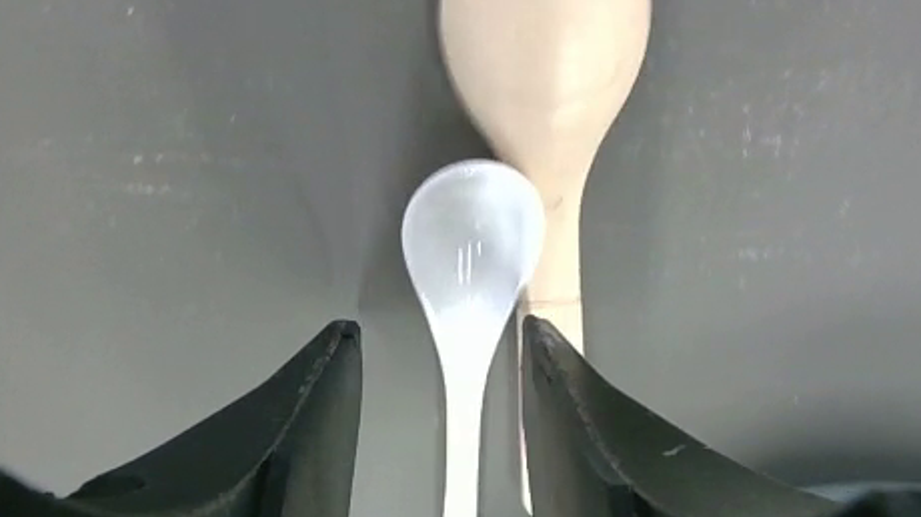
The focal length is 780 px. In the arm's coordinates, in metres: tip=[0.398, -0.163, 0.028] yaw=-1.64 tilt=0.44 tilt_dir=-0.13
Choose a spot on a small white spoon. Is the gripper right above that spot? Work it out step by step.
Small white spoon: pixel (473, 225)
Going straight down, the gripper lands at: (437, 338)
Gap right in the picture ≈ 0.007 m
Gap up in the picture ≈ 0.026 m
Picture right, in the arm's axes = (cos(yaw), sin(yaw)) = (cos(-1.64), sin(-1.64)) = (-0.069, -0.998)
Picture up, in the arm's axes = (-sin(yaw), cos(yaw)) = (0.998, -0.069)
Move = gap right × picture right + gap up × picture up = 0.007 × (-0.069, -0.998) + 0.026 × (0.998, -0.069) = (0.025, -0.009) m
New position = tip + move = (0.398, -0.163) + (0.025, -0.009) = (0.423, -0.172) m
Distance to move = √(0.025² + (-0.009)²) = 0.027 m
Lined up (within 0.02 m)? 0.027 ≥ 0.02, so no
